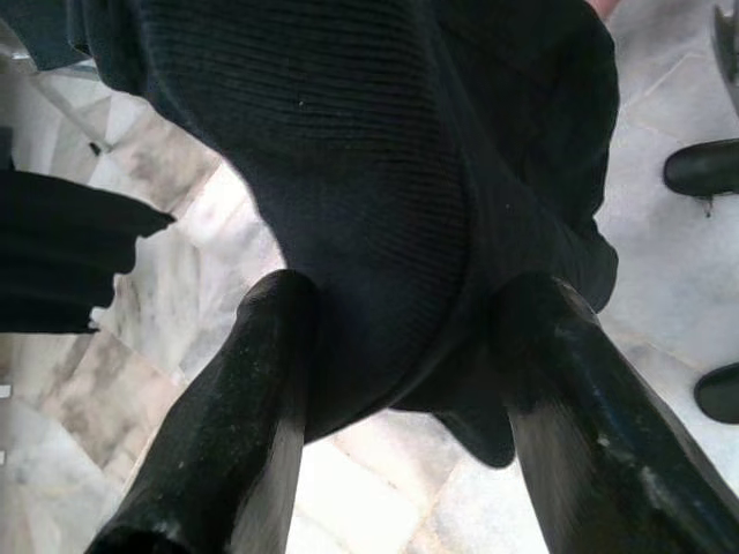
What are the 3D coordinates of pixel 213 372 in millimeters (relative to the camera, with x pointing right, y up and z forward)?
(-22, -13, 66)

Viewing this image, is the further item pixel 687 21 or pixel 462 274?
pixel 687 21

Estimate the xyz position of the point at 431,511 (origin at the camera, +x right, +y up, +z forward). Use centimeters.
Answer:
(9.6, -36.0, 71.8)

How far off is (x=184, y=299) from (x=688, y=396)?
0.912 metres

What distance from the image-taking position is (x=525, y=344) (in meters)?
0.074

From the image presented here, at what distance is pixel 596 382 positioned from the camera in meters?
0.062

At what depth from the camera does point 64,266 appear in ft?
2.780

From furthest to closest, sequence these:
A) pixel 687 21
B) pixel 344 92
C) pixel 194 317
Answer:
pixel 194 317 > pixel 687 21 > pixel 344 92

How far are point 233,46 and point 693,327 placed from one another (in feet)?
2.180

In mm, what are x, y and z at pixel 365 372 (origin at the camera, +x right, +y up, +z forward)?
(-1, -17, 87)

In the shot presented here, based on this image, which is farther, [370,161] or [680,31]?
[680,31]

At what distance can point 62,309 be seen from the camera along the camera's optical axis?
89.2 cm

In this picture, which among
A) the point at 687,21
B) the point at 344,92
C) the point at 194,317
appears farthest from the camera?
the point at 194,317

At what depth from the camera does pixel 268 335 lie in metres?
0.073

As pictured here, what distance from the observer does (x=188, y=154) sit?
3.396 ft

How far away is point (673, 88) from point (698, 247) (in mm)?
217

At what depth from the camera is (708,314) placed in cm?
56.8

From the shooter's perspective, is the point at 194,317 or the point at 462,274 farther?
the point at 194,317

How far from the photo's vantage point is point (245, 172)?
0.289ft

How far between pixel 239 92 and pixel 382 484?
779 millimetres

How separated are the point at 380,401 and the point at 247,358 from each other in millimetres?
31

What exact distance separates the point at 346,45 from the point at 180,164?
1085 millimetres

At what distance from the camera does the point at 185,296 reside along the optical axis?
1011mm
